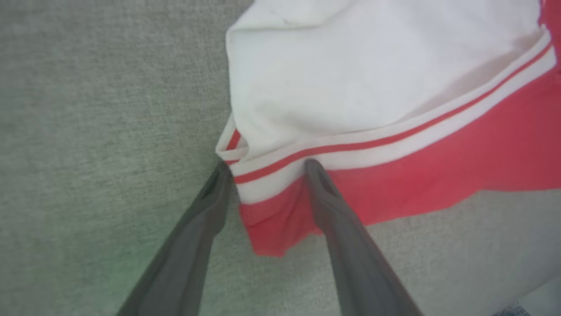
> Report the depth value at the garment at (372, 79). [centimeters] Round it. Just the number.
10
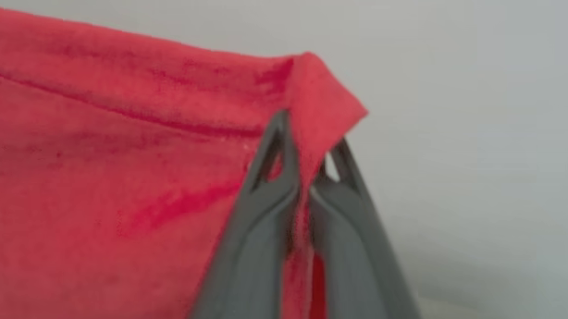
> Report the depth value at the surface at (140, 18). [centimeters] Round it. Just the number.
44
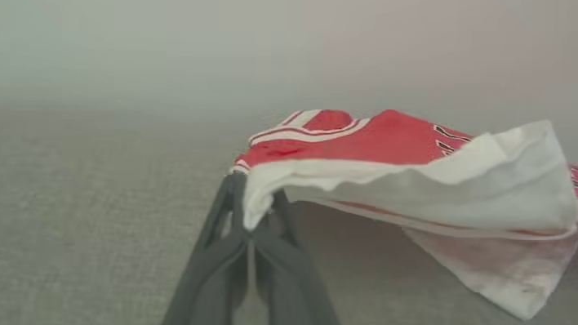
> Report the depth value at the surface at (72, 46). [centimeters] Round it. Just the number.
41
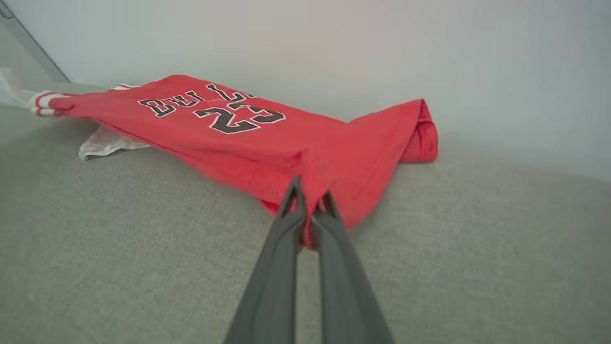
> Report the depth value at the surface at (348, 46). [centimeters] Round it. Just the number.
34
